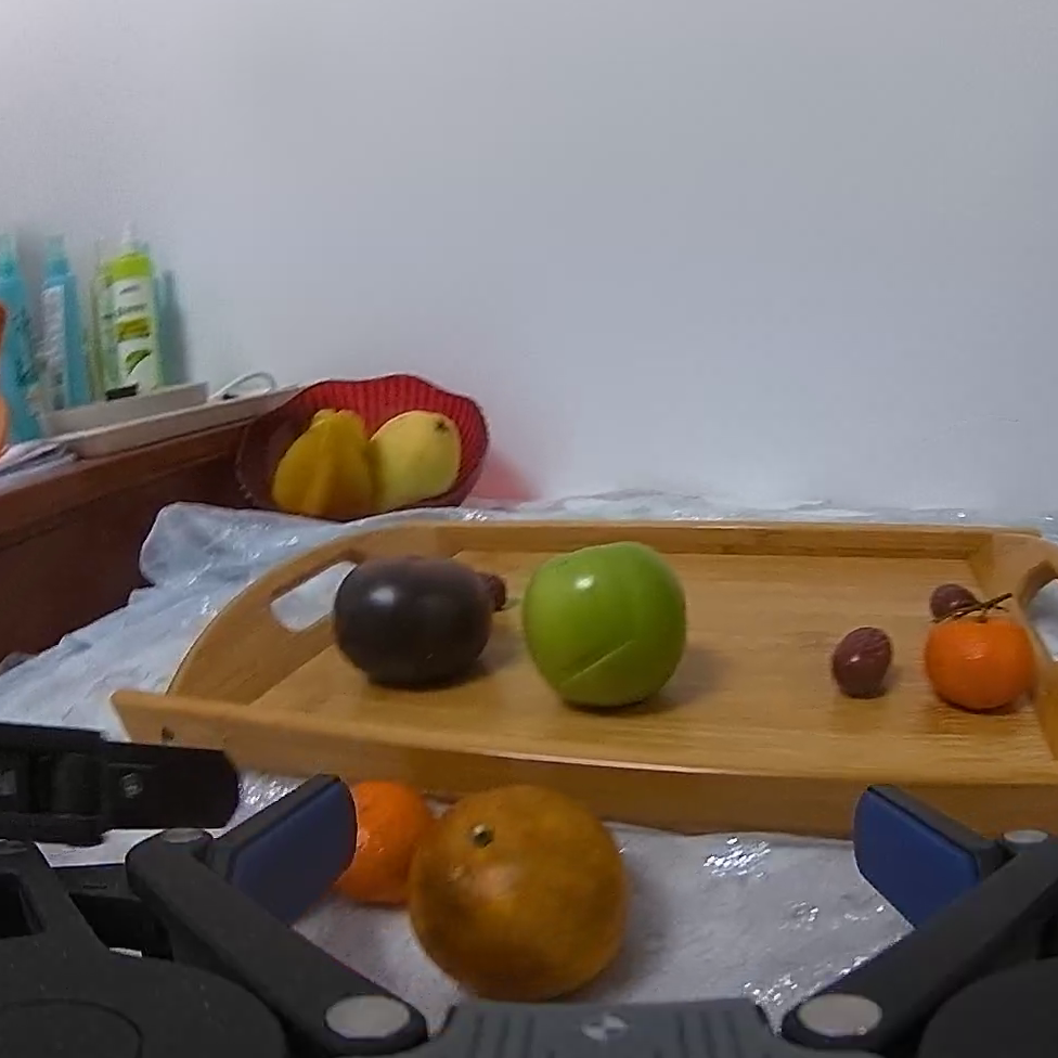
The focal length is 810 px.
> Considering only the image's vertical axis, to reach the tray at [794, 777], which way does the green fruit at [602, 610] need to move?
down
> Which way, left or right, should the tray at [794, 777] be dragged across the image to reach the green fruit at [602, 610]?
left
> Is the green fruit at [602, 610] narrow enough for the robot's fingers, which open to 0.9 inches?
no
